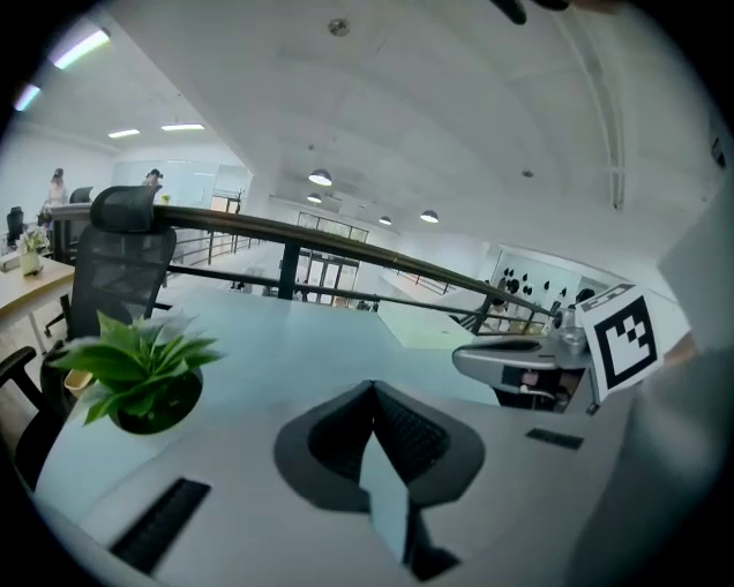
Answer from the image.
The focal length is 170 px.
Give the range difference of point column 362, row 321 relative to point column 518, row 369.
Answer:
0.48 m
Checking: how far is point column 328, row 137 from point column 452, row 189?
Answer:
3.70 m
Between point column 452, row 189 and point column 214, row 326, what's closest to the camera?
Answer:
point column 214, row 326
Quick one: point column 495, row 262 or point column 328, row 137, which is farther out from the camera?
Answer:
point column 495, row 262
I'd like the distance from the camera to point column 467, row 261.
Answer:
4.75 m
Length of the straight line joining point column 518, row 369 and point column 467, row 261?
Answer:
5.56 m
